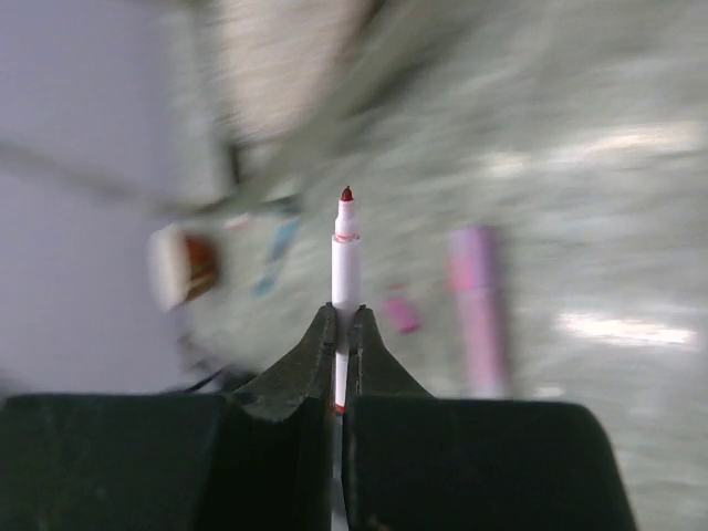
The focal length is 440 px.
pixel <90, 166> depth value: 71 cm
pixel <343, 157> → pixel <477, 30> length: 16 cm
pixel <12, 272> minus pixel <477, 30> depth: 38 cm
pixel <190, 59> z distance from camera: 67 cm
estimated depth of pixel <507, 303>: 28 cm
